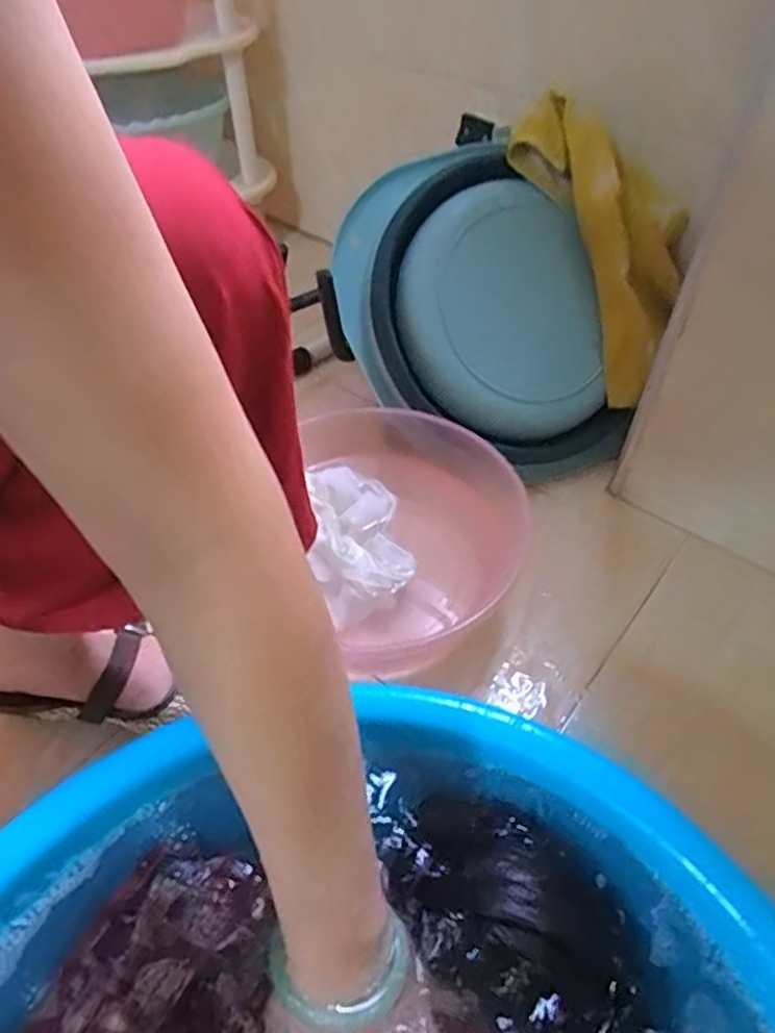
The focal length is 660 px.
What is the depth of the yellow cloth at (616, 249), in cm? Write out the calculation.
Opposite edges: (533, 103), (647, 381)
Physical span ≈ 32.9 cm
Span in the image = sqrt((647 - 533)^2 + (381 - 103)^2) = 300 px
Distance from the camera = focal length * physical span / span in the image = 660 * 32.9 / 300 = 72.4 cm
